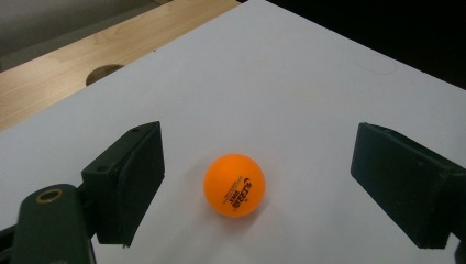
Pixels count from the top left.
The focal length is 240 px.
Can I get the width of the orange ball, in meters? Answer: Approx. 0.037 metres
